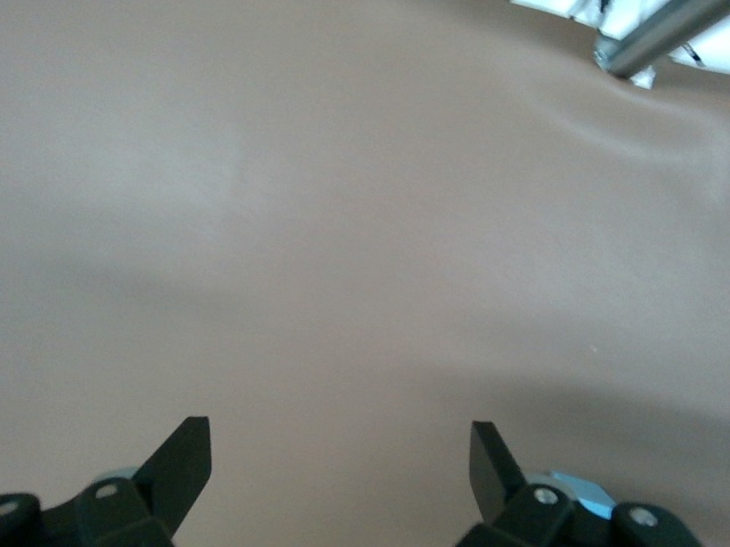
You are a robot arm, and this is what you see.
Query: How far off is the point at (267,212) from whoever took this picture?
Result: From where the picture was taken, the point at (267,212) is about 54.3 cm away.
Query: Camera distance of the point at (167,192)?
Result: In this image, the depth of the point at (167,192) is roughly 54.1 cm.
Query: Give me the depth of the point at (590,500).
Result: Looking through the camera, the point at (590,500) is about 55.7 cm away.
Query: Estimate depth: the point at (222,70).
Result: The camera sees the point at (222,70) at a depth of 53.2 cm.
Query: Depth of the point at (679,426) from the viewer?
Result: Measured from the camera, the point at (679,426) is 55.4 cm away.
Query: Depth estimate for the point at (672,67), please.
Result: The point at (672,67) appears at a camera distance of 52.7 cm.
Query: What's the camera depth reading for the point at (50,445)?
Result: In this image, the depth of the point at (50,445) is roughly 56.0 cm.
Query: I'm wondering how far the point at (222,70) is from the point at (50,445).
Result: Between the point at (50,445) and the point at (222,70), the distance is 52.0 cm.
